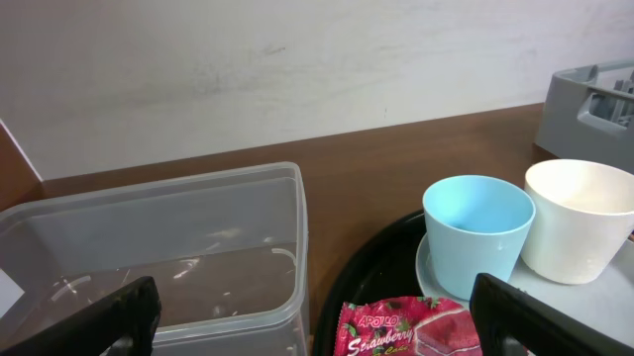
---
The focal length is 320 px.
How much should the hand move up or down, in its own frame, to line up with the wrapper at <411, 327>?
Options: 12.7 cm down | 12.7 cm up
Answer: 12.7 cm down
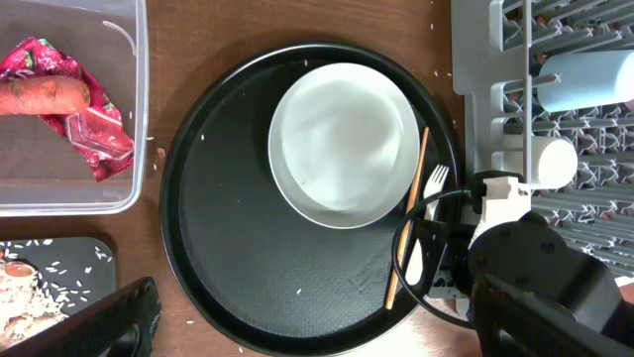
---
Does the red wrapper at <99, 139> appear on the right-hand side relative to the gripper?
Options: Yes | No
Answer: No
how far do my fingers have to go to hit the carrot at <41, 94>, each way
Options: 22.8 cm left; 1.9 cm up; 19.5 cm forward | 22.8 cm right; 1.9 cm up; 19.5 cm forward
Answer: 22.8 cm left; 1.9 cm up; 19.5 cm forward
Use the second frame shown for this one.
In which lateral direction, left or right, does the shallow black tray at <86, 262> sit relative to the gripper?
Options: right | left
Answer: left
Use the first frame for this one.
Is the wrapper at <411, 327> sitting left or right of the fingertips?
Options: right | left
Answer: right
